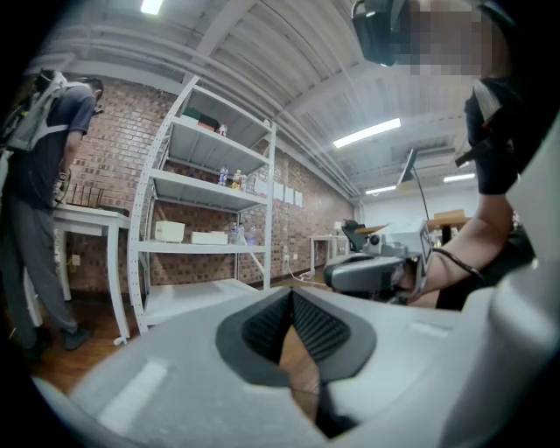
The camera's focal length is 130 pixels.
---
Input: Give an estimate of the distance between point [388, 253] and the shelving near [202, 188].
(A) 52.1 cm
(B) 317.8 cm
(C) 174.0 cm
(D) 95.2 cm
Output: D
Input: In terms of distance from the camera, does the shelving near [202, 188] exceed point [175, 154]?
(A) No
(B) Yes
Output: A
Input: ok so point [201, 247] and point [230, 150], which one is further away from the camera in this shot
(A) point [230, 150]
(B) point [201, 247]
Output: A
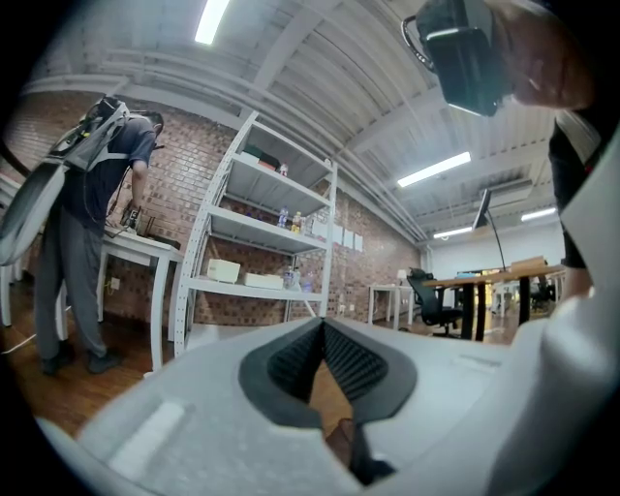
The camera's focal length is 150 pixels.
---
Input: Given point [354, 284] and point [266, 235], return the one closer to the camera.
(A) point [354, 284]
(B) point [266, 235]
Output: B
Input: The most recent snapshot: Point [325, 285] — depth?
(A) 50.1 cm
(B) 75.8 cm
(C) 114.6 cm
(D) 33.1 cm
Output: C
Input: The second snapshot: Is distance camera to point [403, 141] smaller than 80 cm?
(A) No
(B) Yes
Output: A
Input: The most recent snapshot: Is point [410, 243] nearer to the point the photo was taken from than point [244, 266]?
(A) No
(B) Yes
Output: A
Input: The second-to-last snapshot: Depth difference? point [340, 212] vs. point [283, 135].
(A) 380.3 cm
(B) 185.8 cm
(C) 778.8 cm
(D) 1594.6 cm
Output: B
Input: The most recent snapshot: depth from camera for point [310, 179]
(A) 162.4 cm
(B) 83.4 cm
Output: A
